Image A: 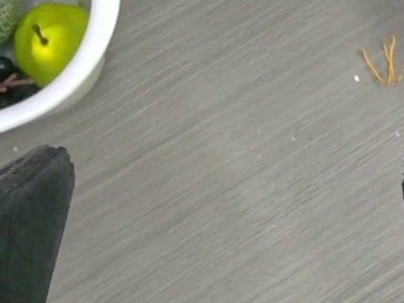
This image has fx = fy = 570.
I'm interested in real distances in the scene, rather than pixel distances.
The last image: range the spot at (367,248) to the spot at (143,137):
219 mm.
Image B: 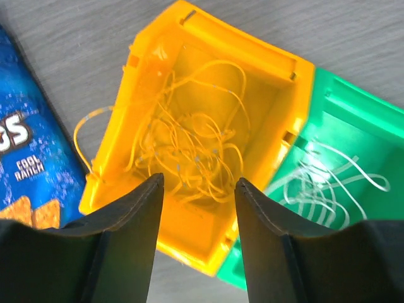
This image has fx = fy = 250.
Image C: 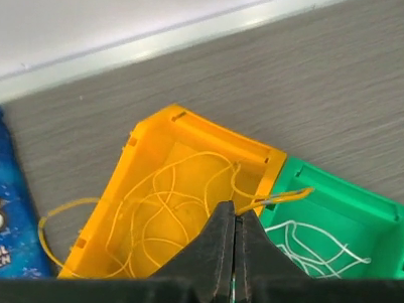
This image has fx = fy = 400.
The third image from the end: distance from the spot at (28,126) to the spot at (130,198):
108 mm.
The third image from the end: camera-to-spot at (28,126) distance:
508 mm.
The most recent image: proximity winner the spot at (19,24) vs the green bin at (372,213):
The green bin at (372,213).
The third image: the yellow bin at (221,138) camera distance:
354 mm.
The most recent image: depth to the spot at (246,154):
346 mm.
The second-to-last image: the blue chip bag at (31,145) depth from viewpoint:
241 mm.
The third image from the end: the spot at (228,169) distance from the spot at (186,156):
39 mm.
